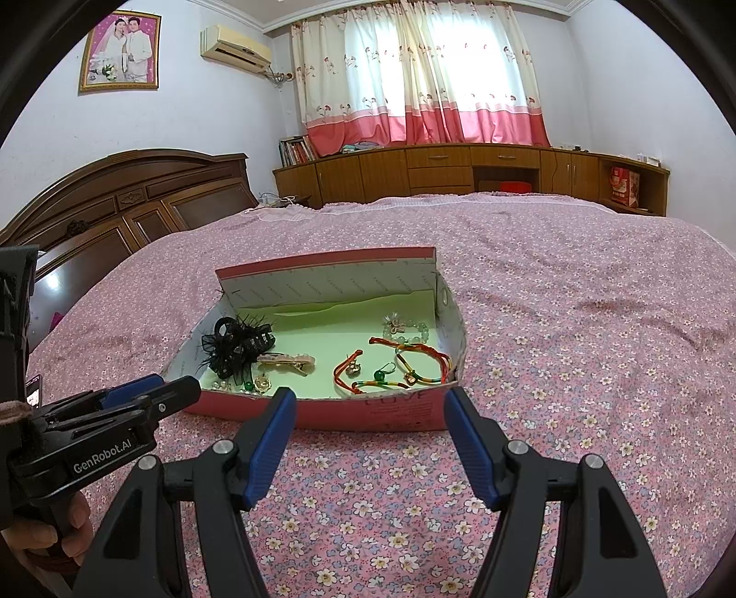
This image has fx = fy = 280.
camera-to-point 328,319 distance ... 12.9 in
camera-to-point 472,477 distance ... 3.0 in
camera-to-flower at 405,328 distance ... 12.0 in
camera-to-point 319,123 distance ... 81.8 in
camera-to-point 388,99 distance ... 76.7 in
camera-to-point 587,274 distance ... 12.6 in
range to point 261,143 ... 76.5 in
range point 462,173 to the flower at 405,328 ... 83.5 in
